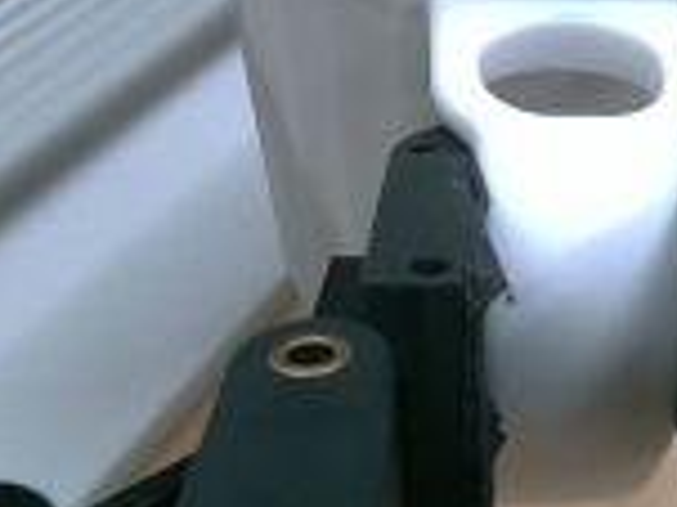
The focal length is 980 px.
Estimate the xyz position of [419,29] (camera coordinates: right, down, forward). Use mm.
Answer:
(10, -26, 113)

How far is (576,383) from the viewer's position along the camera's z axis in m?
0.093

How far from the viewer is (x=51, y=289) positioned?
0.832 feet

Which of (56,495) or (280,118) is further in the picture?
(56,495)

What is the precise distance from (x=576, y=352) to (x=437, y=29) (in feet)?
0.123

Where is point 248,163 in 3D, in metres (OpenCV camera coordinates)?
(-0.024, -0.025, 0.279)

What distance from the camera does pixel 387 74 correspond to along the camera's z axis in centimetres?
12.3

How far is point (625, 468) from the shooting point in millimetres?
100

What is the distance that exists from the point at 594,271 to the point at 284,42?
61mm

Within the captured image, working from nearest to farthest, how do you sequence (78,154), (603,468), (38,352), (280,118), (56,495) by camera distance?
(603,468) → (280,118) → (56,495) → (38,352) → (78,154)

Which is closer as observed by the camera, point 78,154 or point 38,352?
point 38,352

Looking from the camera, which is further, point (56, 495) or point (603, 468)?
point (56, 495)

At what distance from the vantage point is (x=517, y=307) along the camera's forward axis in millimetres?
91

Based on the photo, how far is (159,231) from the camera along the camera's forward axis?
264 millimetres

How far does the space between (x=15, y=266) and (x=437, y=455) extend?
0.646ft

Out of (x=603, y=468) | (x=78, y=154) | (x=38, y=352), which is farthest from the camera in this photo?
(x=78, y=154)

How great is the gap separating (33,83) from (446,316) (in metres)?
0.253

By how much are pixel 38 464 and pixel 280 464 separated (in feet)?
0.562

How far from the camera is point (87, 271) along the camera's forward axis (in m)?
0.256

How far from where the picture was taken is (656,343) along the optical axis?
92mm

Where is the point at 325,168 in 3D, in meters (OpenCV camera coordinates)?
(-0.001, -0.013, 0.150)

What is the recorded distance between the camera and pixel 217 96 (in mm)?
298

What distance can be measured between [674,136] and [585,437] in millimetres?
32
